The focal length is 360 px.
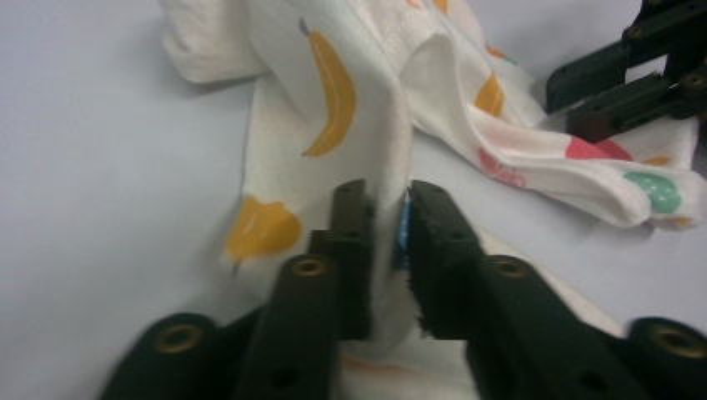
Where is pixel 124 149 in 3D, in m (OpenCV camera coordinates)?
(-0.080, -0.018, 0.126)

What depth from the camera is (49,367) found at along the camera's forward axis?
9.2cm

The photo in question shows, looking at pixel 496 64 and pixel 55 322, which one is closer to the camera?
pixel 55 322

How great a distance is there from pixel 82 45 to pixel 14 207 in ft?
0.237

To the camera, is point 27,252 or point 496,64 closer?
point 27,252

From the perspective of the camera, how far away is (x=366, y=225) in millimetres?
87

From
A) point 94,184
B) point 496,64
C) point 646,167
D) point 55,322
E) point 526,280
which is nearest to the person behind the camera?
point 526,280

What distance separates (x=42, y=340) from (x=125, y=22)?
0.421 ft

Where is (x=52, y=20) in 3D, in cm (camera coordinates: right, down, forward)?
(-12.0, -7.2, 14.4)

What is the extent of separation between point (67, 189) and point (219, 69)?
0.210 feet

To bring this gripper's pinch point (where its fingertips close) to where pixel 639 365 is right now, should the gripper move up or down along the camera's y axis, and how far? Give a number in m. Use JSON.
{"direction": "down", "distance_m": 0.018}

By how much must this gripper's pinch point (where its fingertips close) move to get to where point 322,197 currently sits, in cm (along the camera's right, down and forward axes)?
(-2.0, -0.8, 0.7)

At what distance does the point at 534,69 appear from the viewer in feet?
0.726

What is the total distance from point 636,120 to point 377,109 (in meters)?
0.133

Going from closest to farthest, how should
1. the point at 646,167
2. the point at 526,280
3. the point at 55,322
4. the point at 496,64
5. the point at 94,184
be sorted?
the point at 526,280 < the point at 55,322 < the point at 94,184 < the point at 646,167 < the point at 496,64

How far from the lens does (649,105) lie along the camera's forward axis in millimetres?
164

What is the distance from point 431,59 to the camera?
148mm

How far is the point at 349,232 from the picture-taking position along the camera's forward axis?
0.268ft

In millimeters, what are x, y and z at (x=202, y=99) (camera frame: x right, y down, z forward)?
(-61, -41, 145)

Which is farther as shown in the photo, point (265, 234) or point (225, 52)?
point (225, 52)

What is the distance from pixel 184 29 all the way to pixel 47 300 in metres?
0.090

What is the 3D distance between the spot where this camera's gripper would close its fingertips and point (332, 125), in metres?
0.040

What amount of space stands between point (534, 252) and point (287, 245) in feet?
0.350

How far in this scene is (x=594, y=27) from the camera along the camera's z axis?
27.1cm

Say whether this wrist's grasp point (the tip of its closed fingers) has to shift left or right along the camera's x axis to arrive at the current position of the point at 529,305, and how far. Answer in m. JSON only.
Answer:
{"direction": "right", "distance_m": 0.020}

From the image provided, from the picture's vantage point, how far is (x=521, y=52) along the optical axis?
0.226 m

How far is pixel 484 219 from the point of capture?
154mm
